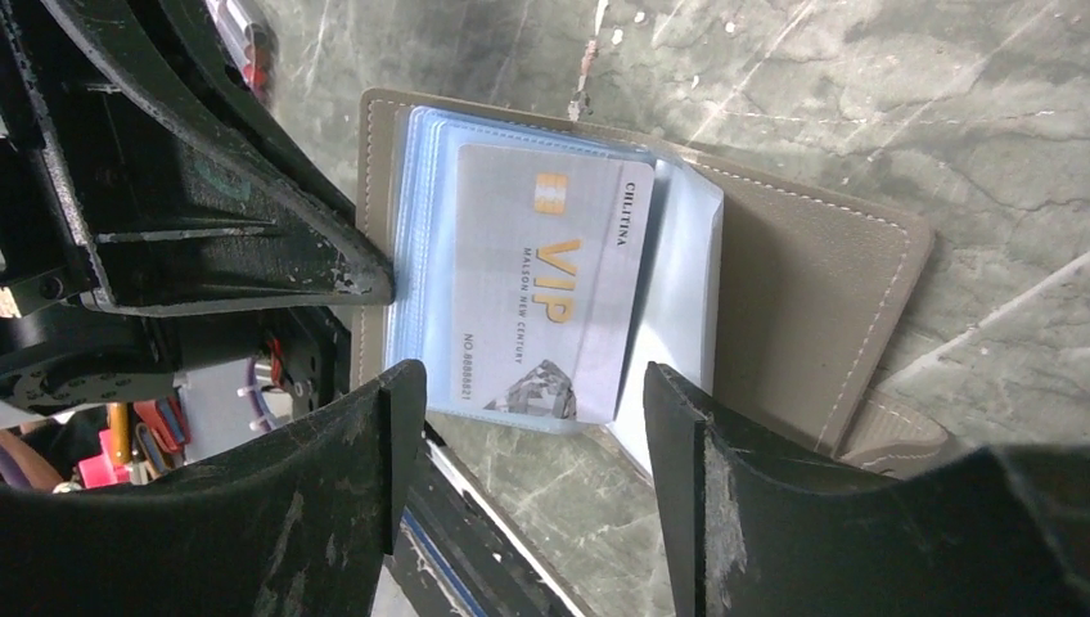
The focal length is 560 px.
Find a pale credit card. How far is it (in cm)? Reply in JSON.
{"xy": [550, 230], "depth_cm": 15.3}
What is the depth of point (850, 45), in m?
0.122
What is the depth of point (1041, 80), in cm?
10.2
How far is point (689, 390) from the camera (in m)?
0.118
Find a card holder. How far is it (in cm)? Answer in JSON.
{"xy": [823, 257], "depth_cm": 13.4}
